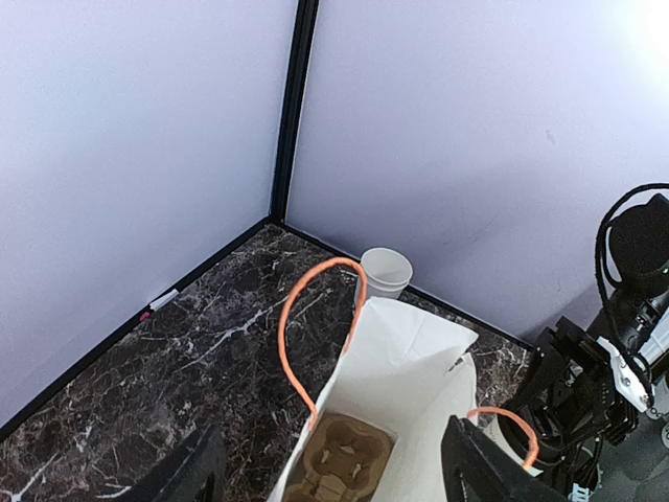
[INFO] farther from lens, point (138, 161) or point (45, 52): Point (138, 161).
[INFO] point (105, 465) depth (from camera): 36.0 cm.
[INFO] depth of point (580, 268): 59.1 cm.
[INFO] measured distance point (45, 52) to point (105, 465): 51.1 cm.
